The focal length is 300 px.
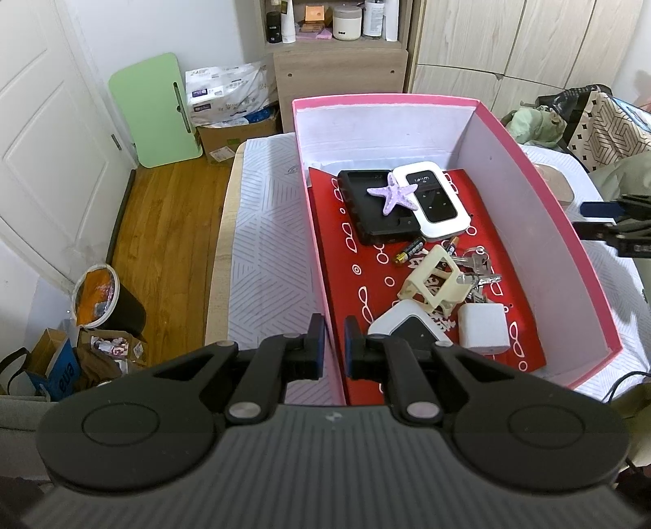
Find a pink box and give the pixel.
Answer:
(309, 171)

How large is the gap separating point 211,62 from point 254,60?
0.193 metres

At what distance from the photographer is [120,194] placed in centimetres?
121.6

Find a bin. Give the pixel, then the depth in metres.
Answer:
(102, 301), 0.771 metres

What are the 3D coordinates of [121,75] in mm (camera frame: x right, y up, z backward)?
(-931, 791, -953)

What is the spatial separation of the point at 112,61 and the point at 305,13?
0.887 meters

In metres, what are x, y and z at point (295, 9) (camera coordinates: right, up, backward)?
(-0.125, 0.877, -0.840)

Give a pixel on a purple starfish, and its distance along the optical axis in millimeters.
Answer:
(393,195), 303 millimeters

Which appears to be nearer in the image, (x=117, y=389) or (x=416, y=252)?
(x=117, y=389)

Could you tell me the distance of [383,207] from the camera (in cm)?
30.5

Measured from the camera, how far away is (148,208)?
48.60 inches

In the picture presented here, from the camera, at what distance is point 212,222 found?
3.888 feet

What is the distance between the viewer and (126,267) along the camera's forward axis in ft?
3.566

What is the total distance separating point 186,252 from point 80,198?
0.529m

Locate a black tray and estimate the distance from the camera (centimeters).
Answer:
(366, 212), 29.9 centimeters

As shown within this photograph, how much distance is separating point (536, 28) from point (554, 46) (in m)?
0.134

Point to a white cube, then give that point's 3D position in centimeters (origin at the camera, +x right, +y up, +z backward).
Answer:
(484,330), at (13.4, -6.7, -23.7)

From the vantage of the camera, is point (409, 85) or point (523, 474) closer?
point (523, 474)

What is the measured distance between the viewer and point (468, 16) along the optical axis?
700 mm

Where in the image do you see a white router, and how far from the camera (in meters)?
(433, 200), 0.311 meters

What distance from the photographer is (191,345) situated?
934 millimetres

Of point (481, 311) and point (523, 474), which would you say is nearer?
point (523, 474)

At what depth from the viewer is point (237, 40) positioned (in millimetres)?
1009
